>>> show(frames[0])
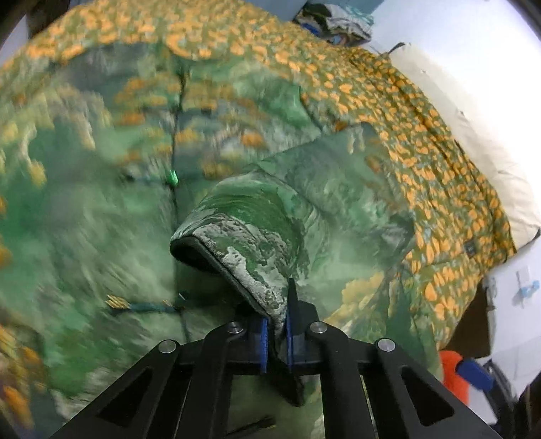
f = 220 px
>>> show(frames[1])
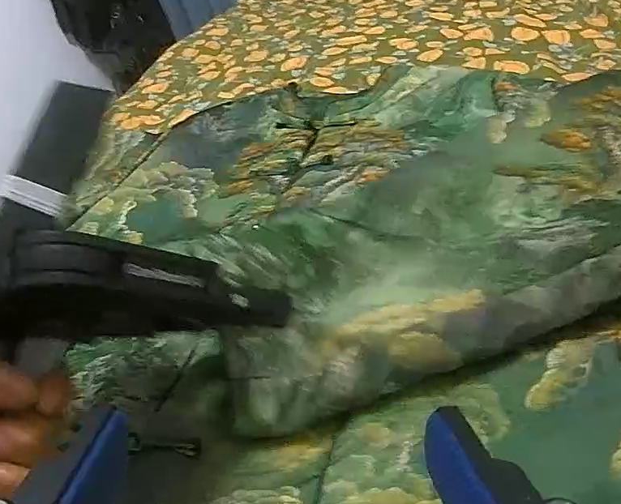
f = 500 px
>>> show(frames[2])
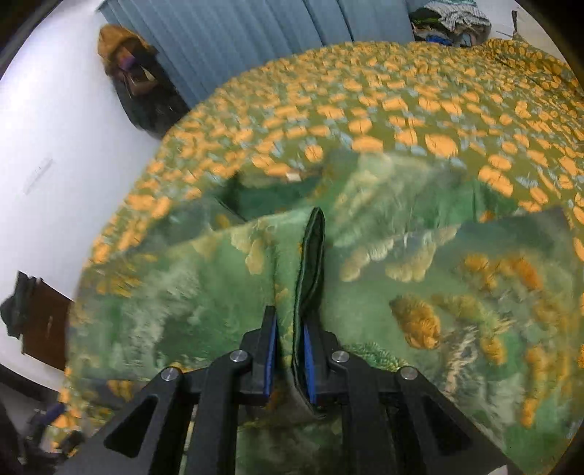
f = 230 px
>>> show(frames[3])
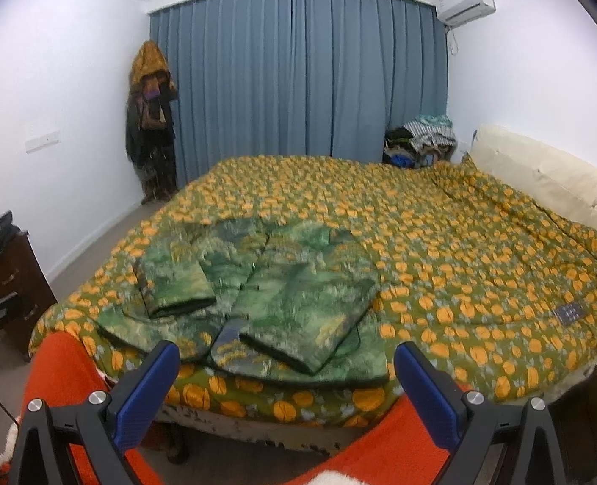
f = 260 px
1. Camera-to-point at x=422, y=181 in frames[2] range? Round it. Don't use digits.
Seventeen centimetres
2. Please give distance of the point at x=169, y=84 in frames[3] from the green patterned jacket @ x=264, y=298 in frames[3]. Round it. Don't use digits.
Two hundred thirty-seven centimetres
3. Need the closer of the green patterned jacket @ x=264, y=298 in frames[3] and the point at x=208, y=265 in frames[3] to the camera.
The green patterned jacket @ x=264, y=298 in frames[3]
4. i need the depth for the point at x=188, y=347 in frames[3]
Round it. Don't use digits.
Thirty-six centimetres
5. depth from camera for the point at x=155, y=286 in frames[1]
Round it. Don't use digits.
Seventeen centimetres
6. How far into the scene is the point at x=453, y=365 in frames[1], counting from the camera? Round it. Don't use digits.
Twenty-one centimetres
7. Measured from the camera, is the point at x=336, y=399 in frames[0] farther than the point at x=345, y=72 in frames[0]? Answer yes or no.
No
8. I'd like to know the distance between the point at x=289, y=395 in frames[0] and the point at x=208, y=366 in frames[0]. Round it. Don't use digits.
Nine centimetres
